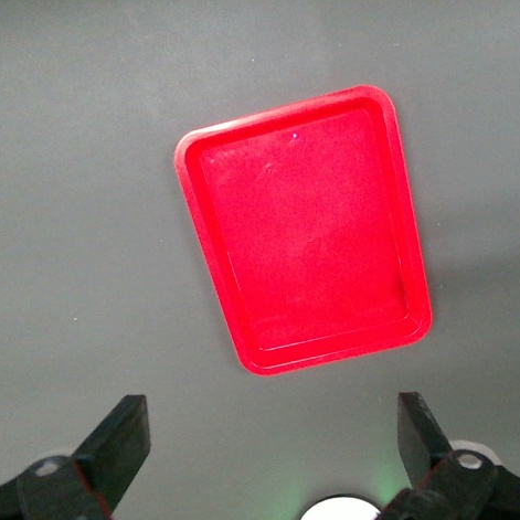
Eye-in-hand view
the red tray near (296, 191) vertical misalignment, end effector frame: 11.5 cm up
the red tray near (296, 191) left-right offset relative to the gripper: 0.3 cm right
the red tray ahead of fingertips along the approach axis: 38.9 cm
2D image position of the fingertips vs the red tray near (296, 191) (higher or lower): lower
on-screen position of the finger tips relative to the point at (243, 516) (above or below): above
